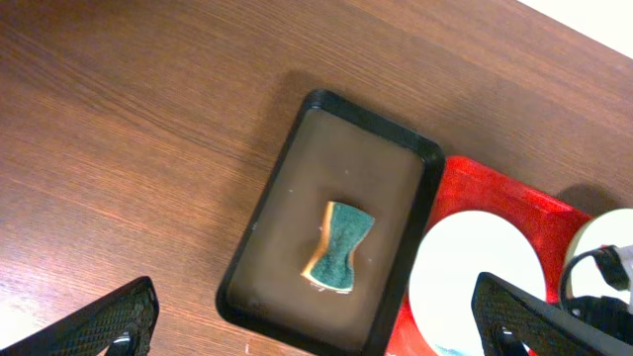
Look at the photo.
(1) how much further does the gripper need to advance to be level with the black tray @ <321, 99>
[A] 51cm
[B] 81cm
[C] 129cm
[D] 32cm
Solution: D
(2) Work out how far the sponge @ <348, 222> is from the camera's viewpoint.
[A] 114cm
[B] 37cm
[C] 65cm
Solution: B
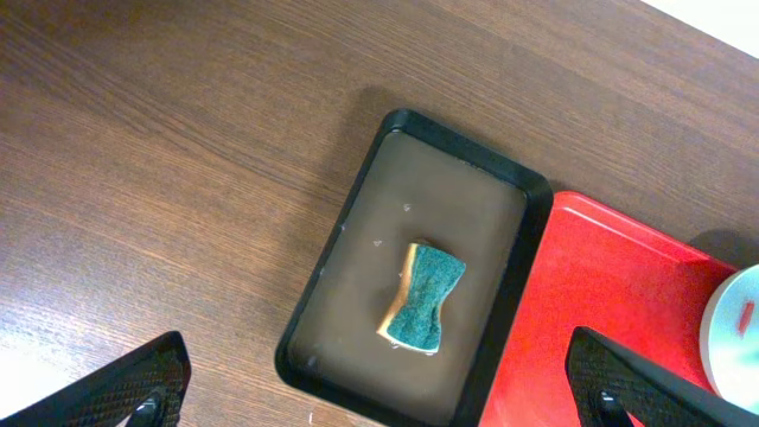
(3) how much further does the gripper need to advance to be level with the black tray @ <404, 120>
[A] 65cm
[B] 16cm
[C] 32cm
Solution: C
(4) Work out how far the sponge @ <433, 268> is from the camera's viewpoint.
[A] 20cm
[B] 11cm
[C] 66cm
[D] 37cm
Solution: D
